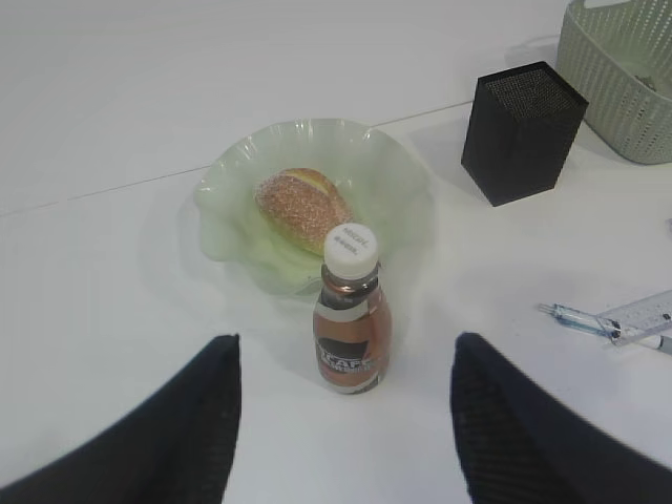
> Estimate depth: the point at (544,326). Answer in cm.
44.1 centimeters
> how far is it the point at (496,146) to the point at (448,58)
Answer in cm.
25.5 centimeters
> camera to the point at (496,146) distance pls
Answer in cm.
48.6 centimeters
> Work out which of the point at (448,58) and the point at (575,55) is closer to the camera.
The point at (575,55)
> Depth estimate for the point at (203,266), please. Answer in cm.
49.5 centimeters
